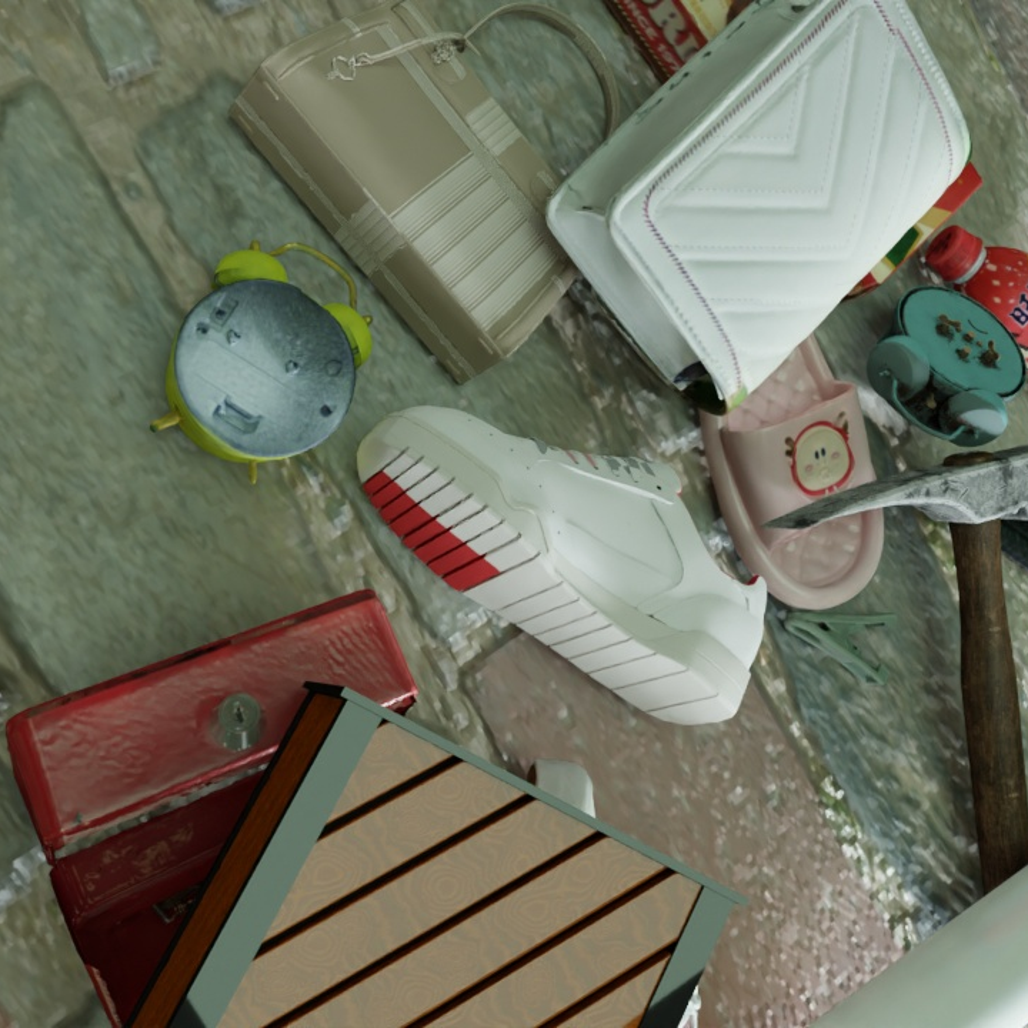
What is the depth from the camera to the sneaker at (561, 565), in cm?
67.0
